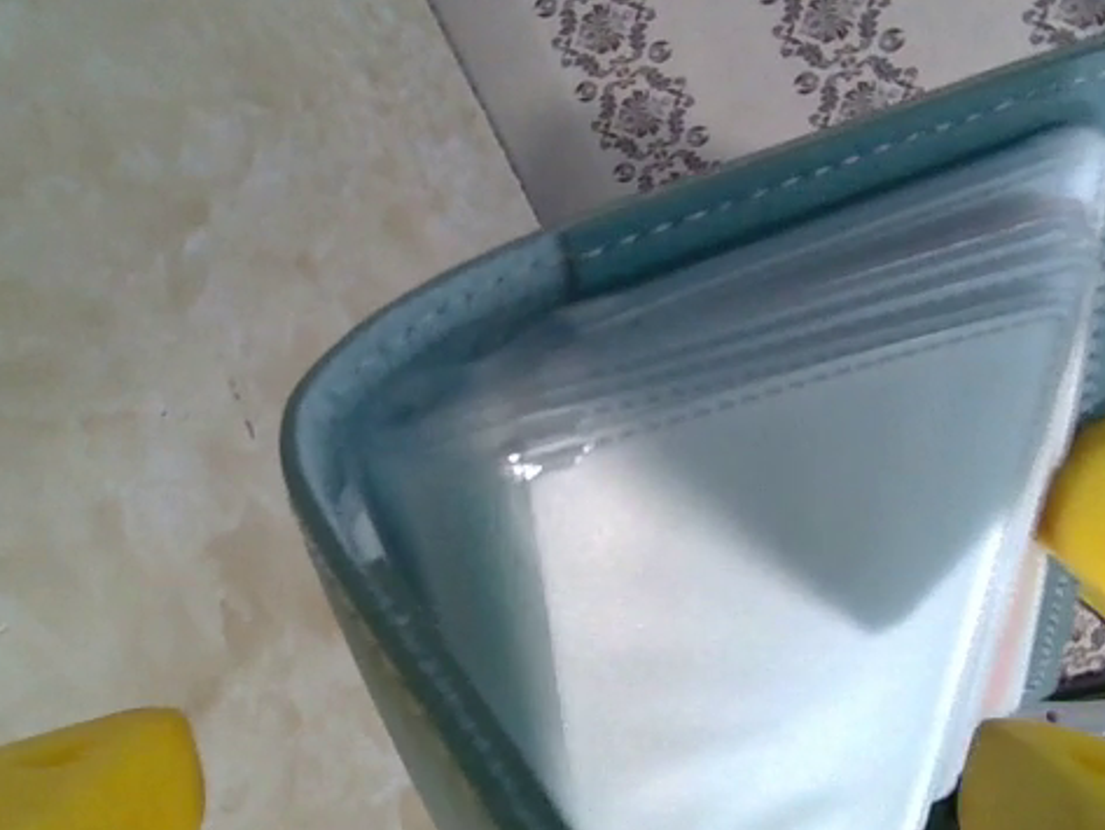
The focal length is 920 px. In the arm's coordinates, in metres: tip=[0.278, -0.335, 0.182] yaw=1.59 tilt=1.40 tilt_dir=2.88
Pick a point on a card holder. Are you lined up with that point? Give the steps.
Card holder: pixel (545, 375)
Going straight down, the gripper lands: left of the picture
Offset right in the picture ≈ -0.033 m, ignoring height (the point only appears right of the landing spot because of the viewpoint)
Offset up in the picture ≈ 0.018 m
Picture right, in the arm's axes = (cos(yaw), sin(yaw)) = (cos(1.59), sin(1.59)) = (-0.019, 1.000)
Picture up, in the arm's axes = (-sin(yaw), cos(yaw)) = (-1.000, -0.019)
Move = offset right * picture right + offset up * picture up = -0.033 * (-0.019, 1.000) + 0.018 * (-1.000, -0.019) = (-0.017, -0.033) m
Target = tip + move = (0.278, -0.335) + (-0.017, -0.033) = (0.261, -0.368) m
Length of the move = sqrt((-0.017)^2 + (-0.033)^2) = 0.037 m
Lined up (within 0.02 m)? 0.037 >= 0.02, so no
